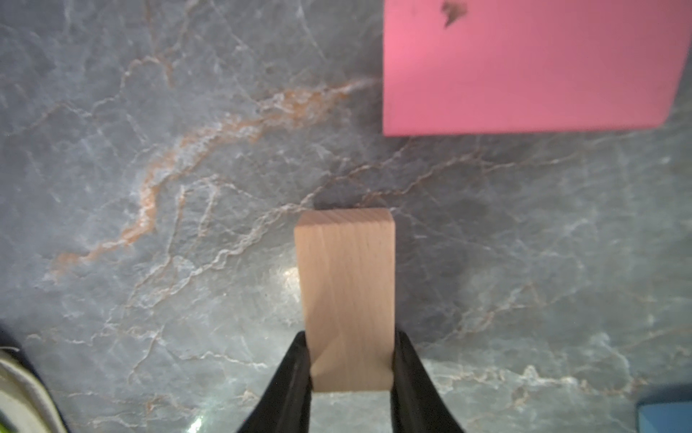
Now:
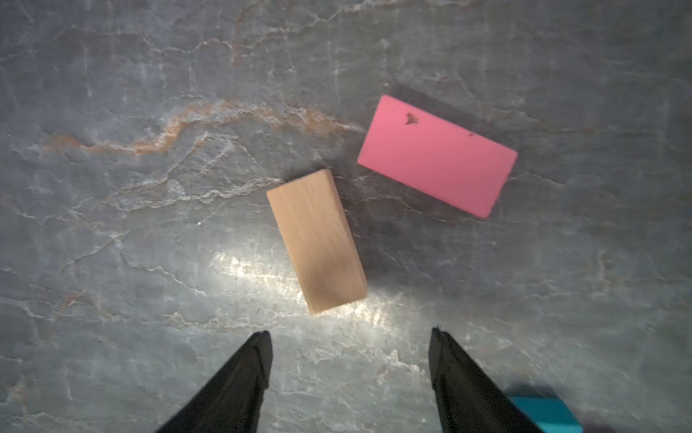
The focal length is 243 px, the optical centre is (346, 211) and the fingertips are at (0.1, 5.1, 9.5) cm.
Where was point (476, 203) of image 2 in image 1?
[637, 108]
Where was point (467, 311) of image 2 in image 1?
[640, 283]
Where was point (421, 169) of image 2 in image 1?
[500, 96]
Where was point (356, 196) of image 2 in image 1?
[399, 183]
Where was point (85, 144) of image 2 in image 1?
[83, 255]
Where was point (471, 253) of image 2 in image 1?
[625, 193]
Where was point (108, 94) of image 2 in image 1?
[72, 192]
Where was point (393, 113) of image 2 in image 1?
[416, 19]
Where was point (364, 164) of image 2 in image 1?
[395, 133]
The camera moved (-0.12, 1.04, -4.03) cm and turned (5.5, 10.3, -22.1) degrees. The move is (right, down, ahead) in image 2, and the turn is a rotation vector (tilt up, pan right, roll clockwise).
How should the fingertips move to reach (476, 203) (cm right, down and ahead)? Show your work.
Match in image 1: (637, 108)
Lens distortion: small
Without the rotation = (637, 108) rotated by (-5.5, -10.3, 22.1) degrees = (556, 236)
Parallax in x = 556 - 476 = 80 px
Pixels from centre = 556 - 346 = 210 px
Depth = (focal length * move right - pixels from centre * move ahead) / parallax = (243 * (-0.12) - 210 * (-4.03)) / 80 = (-29.16 - (-846.3)) / 80 = 817.14 / 80 = 10.2 cm
Right of the camera = (x - centre x) * depth / focal length = (476 - 346) * 10.2 / 243 = 5.5 cm
Down from the camera = (y - centre y) * depth / focal length = (203 - 211) * 10.2 / 243 = -0.3 cm
From the fingertips = (right, down, depth) - fingertips = (5.5, -0.3, 10.2) - (0.1, 5.1, 9.5) = (5.4, -5.4, 0.7) cm
Between the fingers? no
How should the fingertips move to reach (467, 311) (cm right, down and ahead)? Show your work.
Match in image 1: (640, 283)
Lens distortion: small
Without the rotation = (640, 283) rotated by (-5.5, -10.3, 22.1) degrees = (518, 382)
Parallax in y = 382 - 311 = 71 px
Pixels from centre = 382 - 211 = 171 px
Depth = (focal length * move down - pixels from centre * move ahead) / parallax = (243 * 1.04 - 171 * (-4.03)) / 71 = (252.72 - (-689.13)) / 71 = 941.85 / 71 = 13.3 cm
Right of the camera: about 6.6 cm
Down from the camera: about 5.1 cm
From the fingertips = (right, down, depth) - fingertips = (6.6, 5.1, 13.3) - (0.1, 5.1, 9.5) = (6.5, 0.0, 3.8) cm
Between the fingers? no
